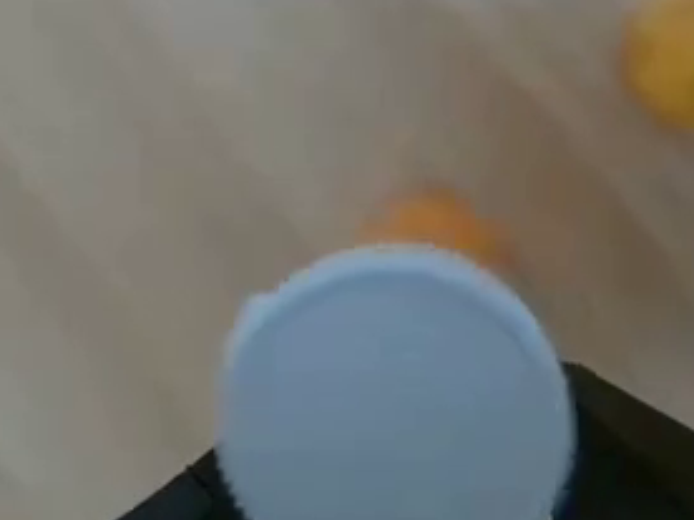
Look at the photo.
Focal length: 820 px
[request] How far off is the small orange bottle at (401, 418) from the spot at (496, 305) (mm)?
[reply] About 11 millimetres apart.
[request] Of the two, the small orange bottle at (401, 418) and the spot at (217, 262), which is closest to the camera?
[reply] The small orange bottle at (401, 418) is nearer the lens.
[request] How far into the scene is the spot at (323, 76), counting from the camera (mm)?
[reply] Depth: 113 millimetres.
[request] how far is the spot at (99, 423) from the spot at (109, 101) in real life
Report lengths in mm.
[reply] Around 50 millimetres.
